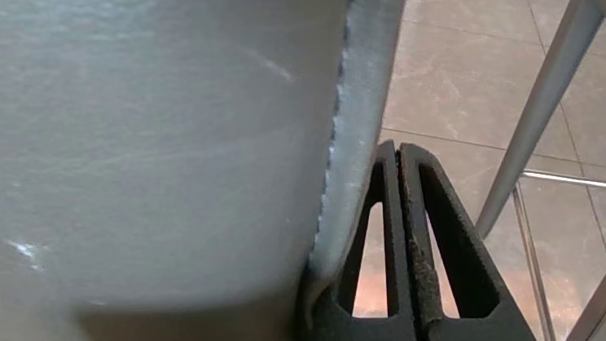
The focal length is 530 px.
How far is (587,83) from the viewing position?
5.061ft

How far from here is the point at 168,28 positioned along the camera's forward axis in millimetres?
55

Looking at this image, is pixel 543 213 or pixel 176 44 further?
pixel 543 213

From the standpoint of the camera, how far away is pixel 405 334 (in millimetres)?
77

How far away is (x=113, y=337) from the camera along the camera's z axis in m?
0.085

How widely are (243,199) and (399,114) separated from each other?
4.312 feet

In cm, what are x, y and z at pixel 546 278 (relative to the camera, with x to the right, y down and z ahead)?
(47.8, 21.2, 97.9)

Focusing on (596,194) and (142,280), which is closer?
(142,280)

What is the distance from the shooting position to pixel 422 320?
0.078m

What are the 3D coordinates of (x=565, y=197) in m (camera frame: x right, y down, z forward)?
(0.611, 0.063, 1.158)

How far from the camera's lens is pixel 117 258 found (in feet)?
0.243

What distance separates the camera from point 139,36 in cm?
5.6

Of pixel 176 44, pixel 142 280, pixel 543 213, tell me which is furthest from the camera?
pixel 543 213

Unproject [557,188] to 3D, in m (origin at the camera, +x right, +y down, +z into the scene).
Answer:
(0.602, 0.041, 1.180)

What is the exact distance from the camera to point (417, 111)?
1359mm

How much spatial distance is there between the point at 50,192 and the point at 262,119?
28 mm

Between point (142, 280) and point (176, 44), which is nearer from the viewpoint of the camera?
point (176, 44)

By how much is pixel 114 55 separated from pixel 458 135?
4.312ft

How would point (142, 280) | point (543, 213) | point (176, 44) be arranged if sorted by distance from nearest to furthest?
point (176, 44) < point (142, 280) < point (543, 213)

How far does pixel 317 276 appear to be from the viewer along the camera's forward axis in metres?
0.084

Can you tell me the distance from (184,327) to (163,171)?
0.030 meters

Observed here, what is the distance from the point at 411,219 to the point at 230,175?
4.4 centimetres

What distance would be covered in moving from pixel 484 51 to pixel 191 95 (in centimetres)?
171.7
